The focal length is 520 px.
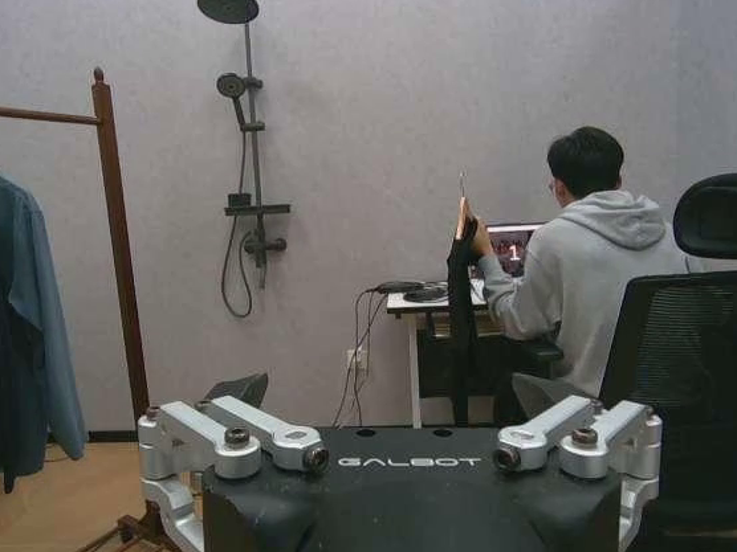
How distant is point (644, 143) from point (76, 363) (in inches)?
109.37

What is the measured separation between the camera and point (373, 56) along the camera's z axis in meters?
2.206

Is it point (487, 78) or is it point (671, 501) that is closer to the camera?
point (671, 501)

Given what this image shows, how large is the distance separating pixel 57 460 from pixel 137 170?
138.1 cm

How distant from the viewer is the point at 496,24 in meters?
2.152

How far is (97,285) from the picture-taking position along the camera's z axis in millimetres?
2445

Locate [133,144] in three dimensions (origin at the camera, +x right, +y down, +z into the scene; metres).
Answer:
(-1.074, -0.601, 2.337)

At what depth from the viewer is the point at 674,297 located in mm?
996

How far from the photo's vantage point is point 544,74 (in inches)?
85.36

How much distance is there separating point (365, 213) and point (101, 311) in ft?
4.419

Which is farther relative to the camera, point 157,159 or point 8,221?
point 157,159

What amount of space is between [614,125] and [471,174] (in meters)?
0.630

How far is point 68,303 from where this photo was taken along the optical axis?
8.066ft

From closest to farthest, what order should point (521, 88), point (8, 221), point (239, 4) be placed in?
point (8, 221)
point (239, 4)
point (521, 88)

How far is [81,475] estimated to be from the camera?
2.232m

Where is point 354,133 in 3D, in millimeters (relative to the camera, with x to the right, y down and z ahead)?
(-62, -630, 2259)

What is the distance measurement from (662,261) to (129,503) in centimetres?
201.7

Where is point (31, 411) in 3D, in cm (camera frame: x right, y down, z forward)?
(-76.4, 30.6, 116.8)

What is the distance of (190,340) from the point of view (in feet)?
8.043

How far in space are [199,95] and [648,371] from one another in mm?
2059

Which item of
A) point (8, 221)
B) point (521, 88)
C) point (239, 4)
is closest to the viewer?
point (8, 221)

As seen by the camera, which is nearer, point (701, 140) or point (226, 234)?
point (701, 140)

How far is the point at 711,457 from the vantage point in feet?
3.814
